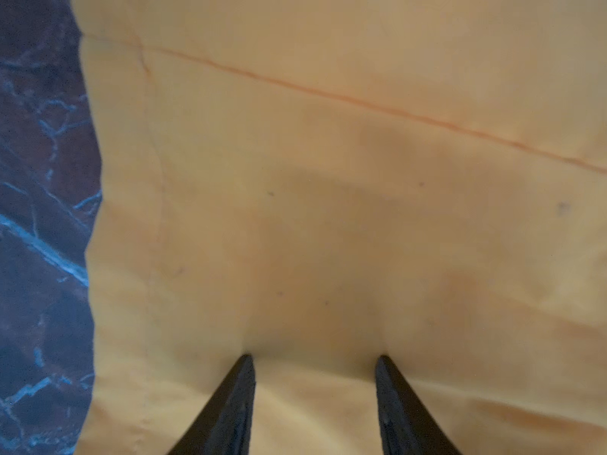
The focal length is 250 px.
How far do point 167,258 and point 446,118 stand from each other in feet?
0.335

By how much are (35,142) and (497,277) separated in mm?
161

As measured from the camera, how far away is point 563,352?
0.086 meters

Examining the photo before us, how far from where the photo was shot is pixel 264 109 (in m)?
0.080

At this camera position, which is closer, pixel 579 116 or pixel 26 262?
pixel 579 116

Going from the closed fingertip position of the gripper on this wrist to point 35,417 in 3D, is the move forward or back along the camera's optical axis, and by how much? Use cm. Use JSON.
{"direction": "forward", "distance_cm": 2.3}

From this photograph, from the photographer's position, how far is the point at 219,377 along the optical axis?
0.329 feet

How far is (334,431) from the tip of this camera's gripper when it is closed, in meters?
0.026

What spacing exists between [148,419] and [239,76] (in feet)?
0.422

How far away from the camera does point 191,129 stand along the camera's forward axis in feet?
0.273

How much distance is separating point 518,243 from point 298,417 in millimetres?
99

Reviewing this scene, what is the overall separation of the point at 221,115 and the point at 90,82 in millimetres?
43

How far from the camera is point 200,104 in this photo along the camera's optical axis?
82 millimetres

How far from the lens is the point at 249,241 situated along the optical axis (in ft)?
0.295

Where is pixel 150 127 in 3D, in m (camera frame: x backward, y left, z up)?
(-0.085, 0.049, 0.030)

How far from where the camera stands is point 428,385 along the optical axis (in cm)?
9.3

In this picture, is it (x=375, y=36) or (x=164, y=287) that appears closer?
(x=375, y=36)

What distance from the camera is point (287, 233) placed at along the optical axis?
0.289ft

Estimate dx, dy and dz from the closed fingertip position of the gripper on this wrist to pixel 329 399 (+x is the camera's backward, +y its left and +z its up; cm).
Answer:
(-0.3, -0.6, -1.1)

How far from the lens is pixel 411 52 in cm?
7.0

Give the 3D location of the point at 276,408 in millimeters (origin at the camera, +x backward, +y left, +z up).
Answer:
(-100, 10, -66)

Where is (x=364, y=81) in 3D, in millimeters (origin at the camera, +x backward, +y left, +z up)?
(-74, -18, 41)

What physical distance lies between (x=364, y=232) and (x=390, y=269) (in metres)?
0.015

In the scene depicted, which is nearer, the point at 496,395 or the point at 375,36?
the point at 375,36

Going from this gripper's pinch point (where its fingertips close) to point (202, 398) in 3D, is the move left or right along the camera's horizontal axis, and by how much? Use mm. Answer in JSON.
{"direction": "left", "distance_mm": 44}
